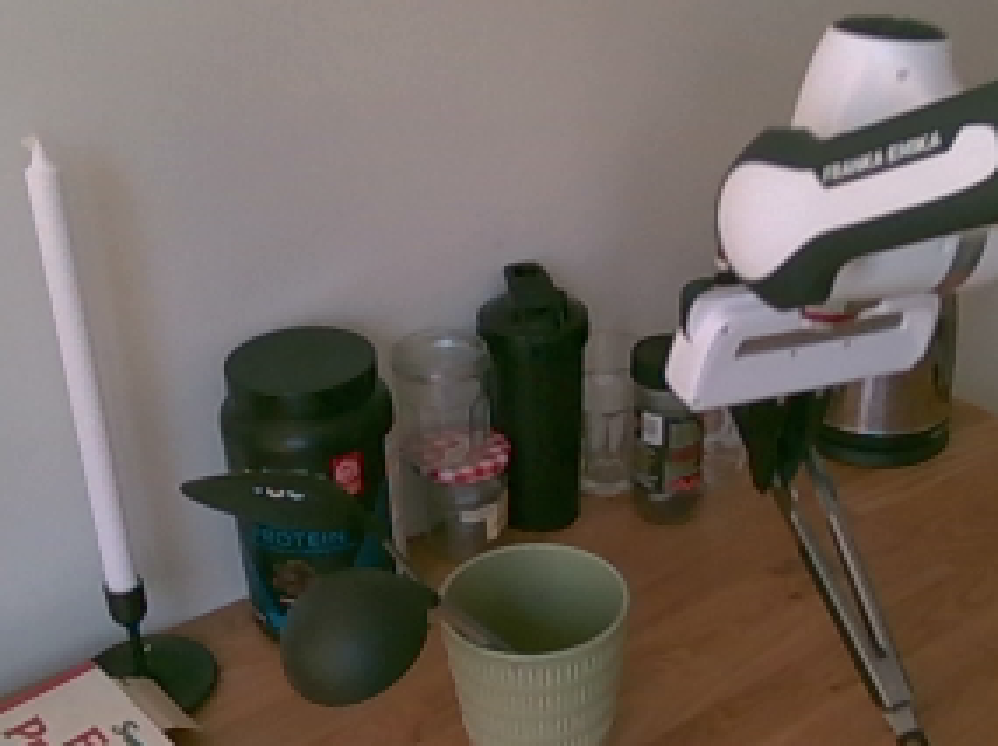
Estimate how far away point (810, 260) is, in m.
0.720
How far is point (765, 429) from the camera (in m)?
0.979
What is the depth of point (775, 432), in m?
0.980
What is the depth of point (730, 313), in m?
0.884
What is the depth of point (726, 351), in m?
0.900
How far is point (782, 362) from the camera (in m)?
0.928
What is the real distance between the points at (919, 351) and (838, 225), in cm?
31.2
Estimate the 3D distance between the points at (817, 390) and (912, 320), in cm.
8.0
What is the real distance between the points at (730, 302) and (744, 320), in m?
0.015
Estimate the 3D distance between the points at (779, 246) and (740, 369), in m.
0.190
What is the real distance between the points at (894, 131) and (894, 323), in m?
0.318
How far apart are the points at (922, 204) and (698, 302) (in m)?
0.253
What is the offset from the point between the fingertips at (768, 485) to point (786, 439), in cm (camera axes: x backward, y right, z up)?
2.7, 0.8, 3.3
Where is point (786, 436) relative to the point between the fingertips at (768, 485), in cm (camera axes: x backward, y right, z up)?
4.2, 0.6, 3.6
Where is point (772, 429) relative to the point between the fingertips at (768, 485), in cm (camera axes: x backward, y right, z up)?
5.3, -0.6, 4.0
